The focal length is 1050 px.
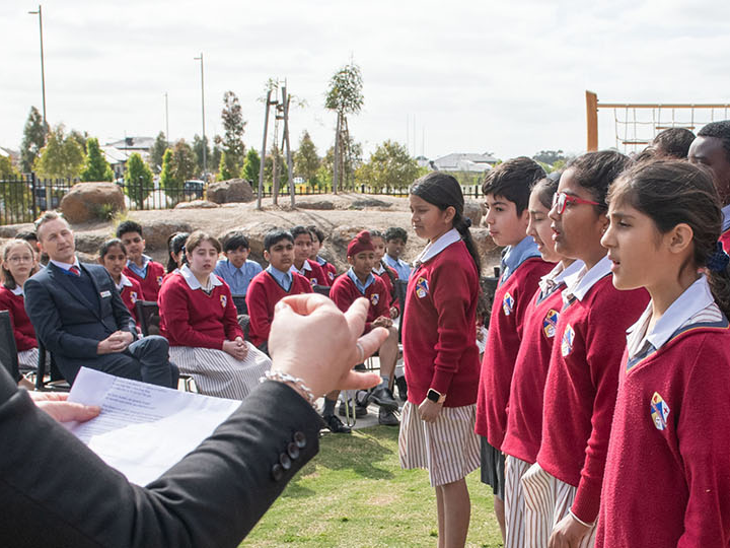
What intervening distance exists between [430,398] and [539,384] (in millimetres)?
988

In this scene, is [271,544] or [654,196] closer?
[654,196]

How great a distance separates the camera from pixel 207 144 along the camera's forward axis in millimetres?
58378

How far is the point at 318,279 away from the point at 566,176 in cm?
693

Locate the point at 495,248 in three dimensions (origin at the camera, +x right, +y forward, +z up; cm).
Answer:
(198, 1571, 39)

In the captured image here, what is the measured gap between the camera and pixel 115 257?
7.88 meters

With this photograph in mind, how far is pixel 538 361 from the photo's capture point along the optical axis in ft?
10.1

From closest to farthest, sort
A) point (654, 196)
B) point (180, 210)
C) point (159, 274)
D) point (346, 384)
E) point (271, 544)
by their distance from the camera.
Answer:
point (346, 384), point (654, 196), point (271, 544), point (159, 274), point (180, 210)

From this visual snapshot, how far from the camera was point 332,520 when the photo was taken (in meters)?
5.14

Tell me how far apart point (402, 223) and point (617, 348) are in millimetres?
14068

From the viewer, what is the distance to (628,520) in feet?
7.16

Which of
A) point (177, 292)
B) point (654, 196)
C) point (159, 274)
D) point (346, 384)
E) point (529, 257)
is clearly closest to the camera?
point (346, 384)

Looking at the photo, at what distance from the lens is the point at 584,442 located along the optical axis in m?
2.72

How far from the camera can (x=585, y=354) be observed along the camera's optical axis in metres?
2.71

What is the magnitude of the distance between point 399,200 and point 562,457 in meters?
20.4

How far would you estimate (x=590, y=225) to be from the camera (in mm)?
2915

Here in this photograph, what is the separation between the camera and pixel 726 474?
2079mm

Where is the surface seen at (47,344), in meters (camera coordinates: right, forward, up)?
(-1.99, 6.92, -0.45)

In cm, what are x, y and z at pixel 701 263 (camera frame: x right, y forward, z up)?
(80, 244, 3)

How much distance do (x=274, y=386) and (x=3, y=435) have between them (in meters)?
0.41

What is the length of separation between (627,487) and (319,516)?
3206 millimetres

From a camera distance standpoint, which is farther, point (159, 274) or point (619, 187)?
point (159, 274)

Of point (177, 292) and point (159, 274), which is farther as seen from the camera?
point (159, 274)
